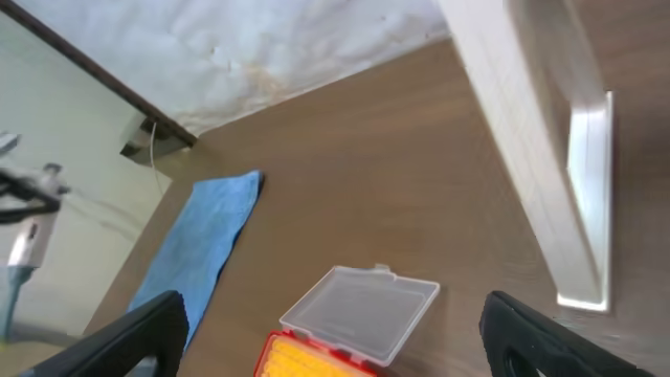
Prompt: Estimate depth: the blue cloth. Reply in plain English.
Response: I'd estimate 62.3cm.

